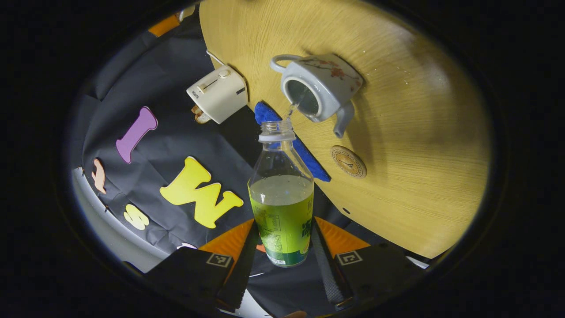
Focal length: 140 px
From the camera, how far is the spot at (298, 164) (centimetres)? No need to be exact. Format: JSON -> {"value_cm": 11}
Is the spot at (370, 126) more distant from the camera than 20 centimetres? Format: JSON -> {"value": false}
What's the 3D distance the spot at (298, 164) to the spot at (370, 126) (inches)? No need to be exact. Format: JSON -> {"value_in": 5}
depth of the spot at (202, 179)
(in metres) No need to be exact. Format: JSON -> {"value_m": 0.54}
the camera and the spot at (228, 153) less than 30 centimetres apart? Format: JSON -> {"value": false}
